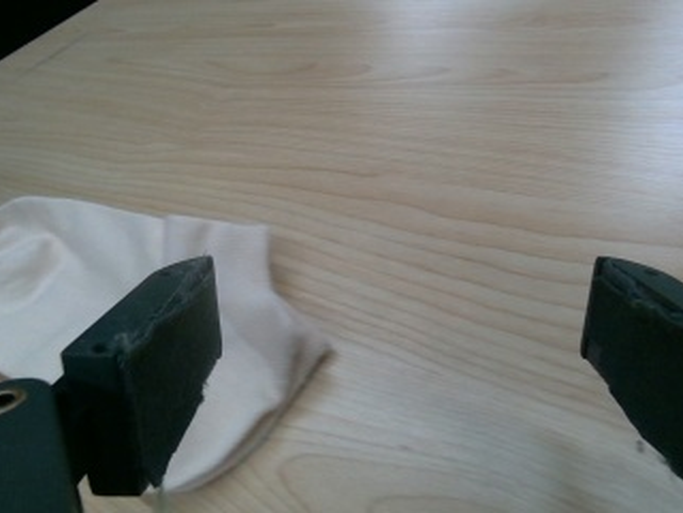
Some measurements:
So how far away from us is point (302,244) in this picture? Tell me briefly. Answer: Looks like 7.8 inches.
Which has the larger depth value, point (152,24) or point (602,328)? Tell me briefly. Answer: point (152,24)
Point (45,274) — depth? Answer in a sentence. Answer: Its depth is about 9.0 inches.
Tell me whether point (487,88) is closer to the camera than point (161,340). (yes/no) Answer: No.
